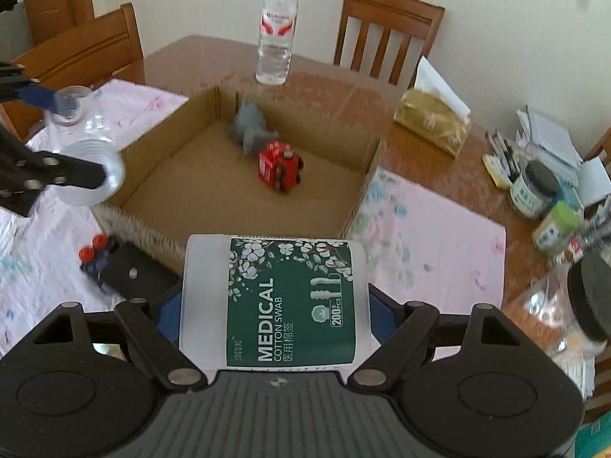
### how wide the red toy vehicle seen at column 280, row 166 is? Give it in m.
0.055

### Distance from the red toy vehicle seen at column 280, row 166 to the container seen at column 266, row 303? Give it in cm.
23.8

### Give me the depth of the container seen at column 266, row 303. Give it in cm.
11.5

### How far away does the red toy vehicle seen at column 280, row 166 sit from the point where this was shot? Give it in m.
0.337

